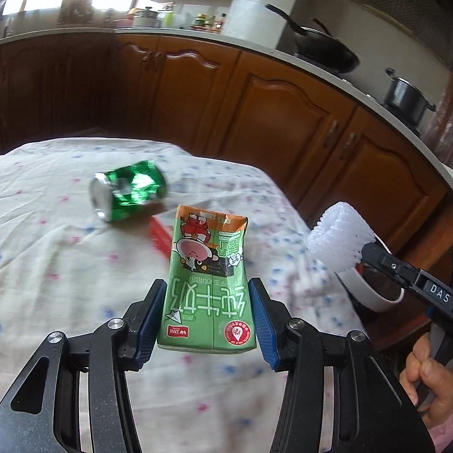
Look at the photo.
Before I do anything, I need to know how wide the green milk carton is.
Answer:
Roughly 0.041 m.
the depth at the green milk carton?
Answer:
Roughly 0.108 m.
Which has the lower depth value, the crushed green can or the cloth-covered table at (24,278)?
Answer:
The cloth-covered table.
